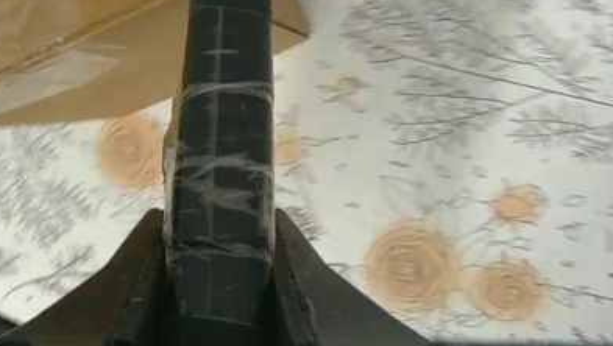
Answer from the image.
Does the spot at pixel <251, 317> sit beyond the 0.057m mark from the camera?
yep
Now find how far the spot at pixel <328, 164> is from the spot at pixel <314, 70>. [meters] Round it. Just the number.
0.04
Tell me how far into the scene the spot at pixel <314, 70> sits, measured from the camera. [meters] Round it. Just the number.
0.32
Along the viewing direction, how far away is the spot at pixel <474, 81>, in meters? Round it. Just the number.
0.31
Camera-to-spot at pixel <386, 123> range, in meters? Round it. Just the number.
0.31
